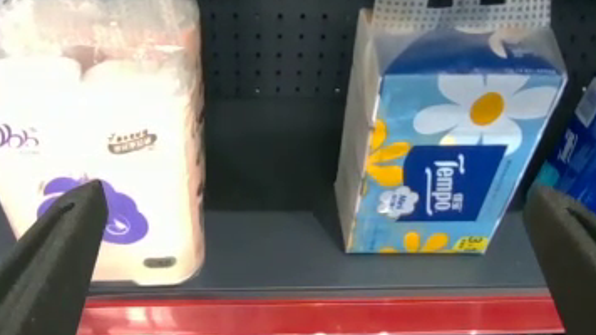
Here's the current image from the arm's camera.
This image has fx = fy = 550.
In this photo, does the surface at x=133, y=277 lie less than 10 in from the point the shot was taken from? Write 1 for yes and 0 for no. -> 0
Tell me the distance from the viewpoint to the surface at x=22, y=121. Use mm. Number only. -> 366
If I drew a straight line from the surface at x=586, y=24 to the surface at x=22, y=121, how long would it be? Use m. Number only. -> 0.582
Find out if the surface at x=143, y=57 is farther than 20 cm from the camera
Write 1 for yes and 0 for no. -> 1
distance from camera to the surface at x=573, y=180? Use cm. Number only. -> 51.0
